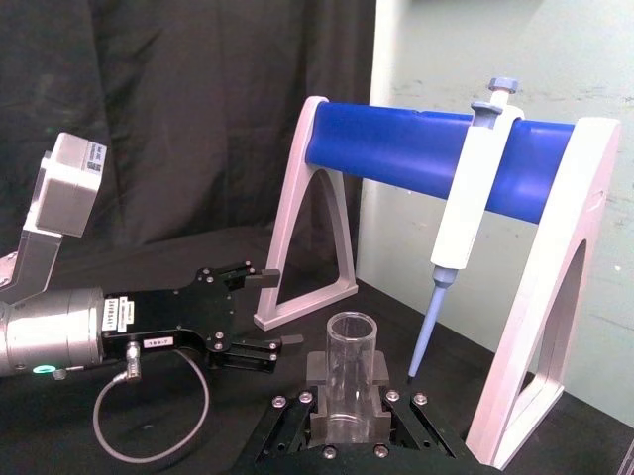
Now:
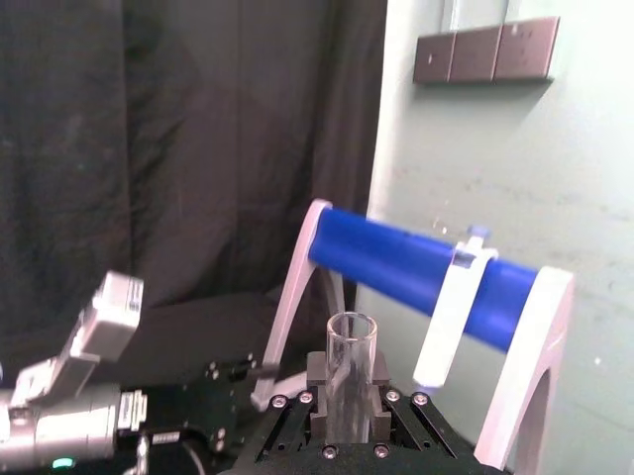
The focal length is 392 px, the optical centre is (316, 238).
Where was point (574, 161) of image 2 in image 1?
[597, 48]
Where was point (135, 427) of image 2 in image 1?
[122, 330]
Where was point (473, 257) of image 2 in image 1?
[497, 112]
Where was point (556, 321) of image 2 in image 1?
[598, 177]
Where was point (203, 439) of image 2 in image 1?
[200, 342]
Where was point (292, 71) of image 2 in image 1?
out of view
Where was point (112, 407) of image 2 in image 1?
[93, 308]
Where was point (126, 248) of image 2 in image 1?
[111, 180]
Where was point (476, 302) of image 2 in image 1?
[501, 172]
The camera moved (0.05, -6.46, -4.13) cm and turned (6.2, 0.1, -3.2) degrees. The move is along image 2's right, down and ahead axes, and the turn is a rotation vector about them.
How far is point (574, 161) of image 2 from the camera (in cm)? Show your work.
Match in image 1: (597, 48)
Lens distortion: small
With the camera's turn undone = (597, 48) rotated by (-6.2, -0.1, 3.2) degrees = (593, 113)
Parallax in y = 113 - 161 = -48 px
Pixels from centre = 113 - 238 = -125 px
Depth = (focal length · move down - pixels from centre · move ahead) / parallax = (392 · (-6.46) - (-125) · (-4.13)) / (-48) = (-2532.32 - 516.25) / (-48) = -3048.57 / (-48) = 63.5 cm
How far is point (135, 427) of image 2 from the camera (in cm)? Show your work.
Match in image 1: (122, 330)
Lens distortion: small
With the camera's turn undone = (122, 330) rotated by (-6.2, -0.1, 3.2) degrees = (109, 365)
Parallax in y = 365 - 427 = -62 px
Pixels from centre = 365 - 238 = 127 px
Depth = (focal length · move down - pixels from centre · move ahead) / parallax = (392 · (-6.46) - 127 · (-4.13)) / (-62) = (-2532.32 - (-524.51)) / (-62) = -2007.81 / (-62) = 32.4 cm
